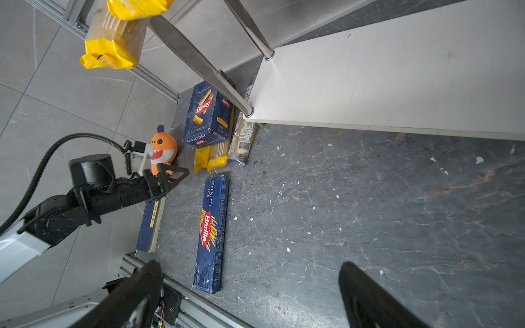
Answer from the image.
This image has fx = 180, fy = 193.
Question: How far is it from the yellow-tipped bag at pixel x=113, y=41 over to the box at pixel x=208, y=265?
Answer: The distance is about 0.433 m.

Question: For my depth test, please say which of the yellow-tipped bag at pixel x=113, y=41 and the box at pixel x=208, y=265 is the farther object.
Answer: The more distant is the box.

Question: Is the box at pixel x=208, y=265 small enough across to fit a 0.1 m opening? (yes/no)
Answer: yes

